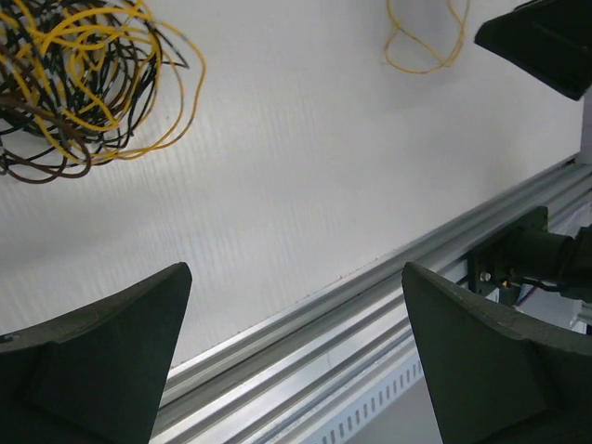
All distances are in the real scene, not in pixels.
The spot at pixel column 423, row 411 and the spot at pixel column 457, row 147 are 31.5 cm apart.
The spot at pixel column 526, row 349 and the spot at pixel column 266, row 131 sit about 21.4 cm from each other.
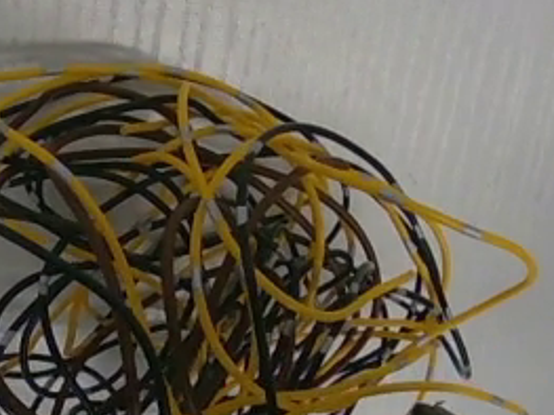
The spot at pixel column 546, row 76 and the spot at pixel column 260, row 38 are 7.8 cm apart.
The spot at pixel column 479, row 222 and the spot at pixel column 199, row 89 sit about 8.5 cm from each other.
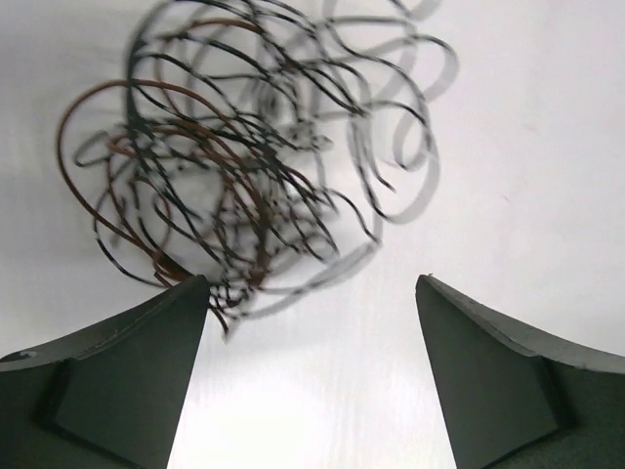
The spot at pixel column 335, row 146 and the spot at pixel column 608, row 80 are 19.6 cm apart.
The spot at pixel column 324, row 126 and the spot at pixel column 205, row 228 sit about 7.0 cm from each other.
